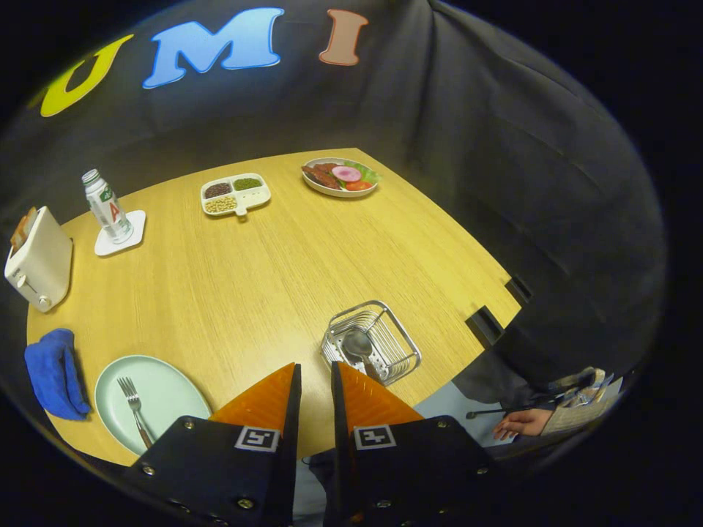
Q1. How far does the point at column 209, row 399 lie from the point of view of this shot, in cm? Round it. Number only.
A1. 21

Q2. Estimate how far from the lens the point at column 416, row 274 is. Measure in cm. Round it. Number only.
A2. 43

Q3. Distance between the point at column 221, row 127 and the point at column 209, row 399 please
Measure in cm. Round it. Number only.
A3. 72

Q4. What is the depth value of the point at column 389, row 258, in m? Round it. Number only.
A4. 0.45

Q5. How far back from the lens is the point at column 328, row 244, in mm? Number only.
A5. 442

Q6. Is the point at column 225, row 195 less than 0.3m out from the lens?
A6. no

